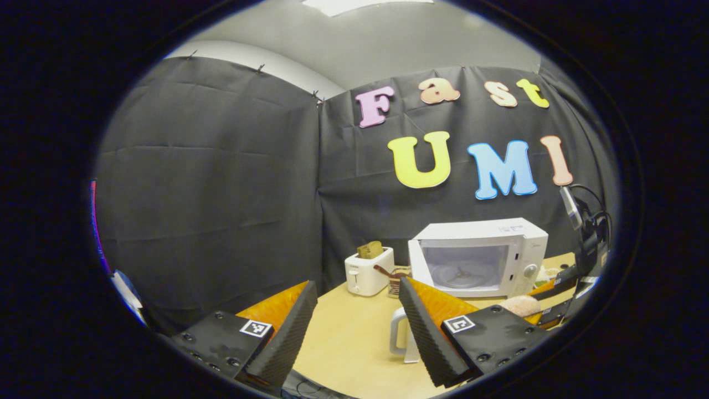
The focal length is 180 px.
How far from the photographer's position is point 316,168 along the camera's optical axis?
1.122 metres

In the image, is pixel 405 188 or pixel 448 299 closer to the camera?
pixel 448 299

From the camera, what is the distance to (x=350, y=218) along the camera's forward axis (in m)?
1.062

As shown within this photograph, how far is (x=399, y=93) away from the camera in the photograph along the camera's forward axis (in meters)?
0.990

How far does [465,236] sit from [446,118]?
2.609 feet

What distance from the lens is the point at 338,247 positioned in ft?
3.598

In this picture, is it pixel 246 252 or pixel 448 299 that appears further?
pixel 246 252

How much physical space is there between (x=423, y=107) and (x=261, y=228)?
47.79 inches

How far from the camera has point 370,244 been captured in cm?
69.5

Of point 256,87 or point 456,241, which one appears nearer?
point 456,241

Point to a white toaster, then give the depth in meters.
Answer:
(368, 270), 0.594 meters

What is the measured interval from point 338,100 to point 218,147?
1023mm

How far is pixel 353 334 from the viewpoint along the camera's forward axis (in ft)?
1.236

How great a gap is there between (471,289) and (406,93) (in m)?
1.307

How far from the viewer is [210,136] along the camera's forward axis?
0.585 m

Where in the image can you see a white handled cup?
(411,352)

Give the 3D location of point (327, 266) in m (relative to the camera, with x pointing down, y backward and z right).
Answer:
(0.493, -1.136, -0.183)

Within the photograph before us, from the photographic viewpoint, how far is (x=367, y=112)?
1.092 m

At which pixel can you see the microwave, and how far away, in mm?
(479,257), 605 mm

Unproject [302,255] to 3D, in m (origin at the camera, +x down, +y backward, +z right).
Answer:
(0.342, -0.942, -0.295)

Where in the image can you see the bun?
(519, 305)
